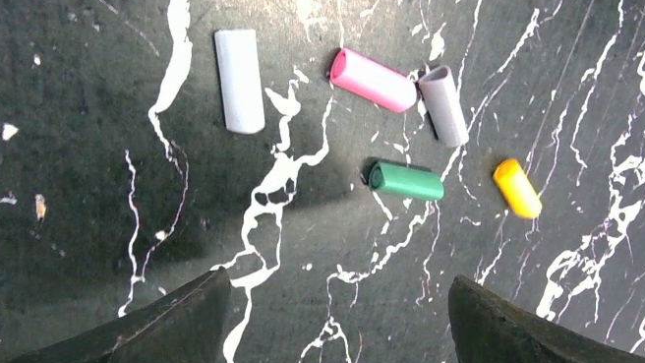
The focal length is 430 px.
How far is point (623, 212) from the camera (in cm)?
25.6
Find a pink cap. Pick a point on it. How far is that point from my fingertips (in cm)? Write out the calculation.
Where the fingertips would meet: at (336, 283), depth ~ 14.9 cm
Pink cap: at (360, 75), depth ~ 14.5 cm
Forward = object depth - fingertip depth = 14.5 - 14.9 = -0.4 cm
Right of the fingertips ~ 0.8 cm
Down from the fingertips ~ -7.1 cm
Straight-line distance = sqrt(forward**2 + right**2 + down**2) = sqrt((-0.4)**2 + 0.8**2 + (-7.1)**2) = 7.2 cm
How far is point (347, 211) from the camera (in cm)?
17.8
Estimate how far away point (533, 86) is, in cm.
18.5
